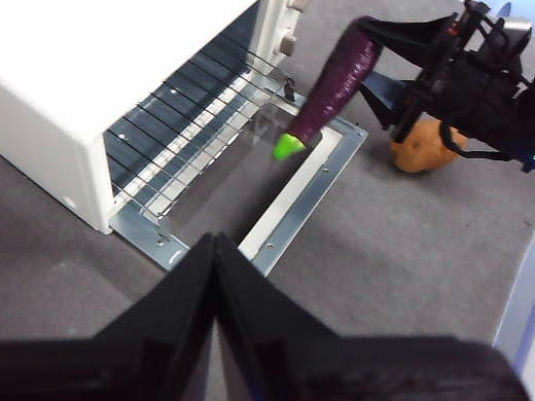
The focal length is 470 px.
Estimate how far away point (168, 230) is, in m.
0.484
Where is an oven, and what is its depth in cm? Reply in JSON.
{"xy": [114, 9], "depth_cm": 42.1}
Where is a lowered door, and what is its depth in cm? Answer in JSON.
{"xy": [309, 185], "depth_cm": 52.9}
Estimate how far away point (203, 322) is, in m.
0.102
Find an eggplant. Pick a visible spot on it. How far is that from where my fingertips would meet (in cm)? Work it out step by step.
Where the fingertips would meet: at (217, 266), depth ≈ 12.3 cm
Eggplant: at (334, 88), depth ≈ 46.1 cm
Forward = object depth - fingertip depth = 46.1 - 12.3 = 33.8 cm
Right of the fingertips ≈ 11.9 cm
Down from the fingertips ≈ -9.5 cm
Total distance = √(forward² + right² + down²) = √(33.8² + 11.9² + (-9.5)²) = 37.1 cm
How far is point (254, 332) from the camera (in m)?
0.079
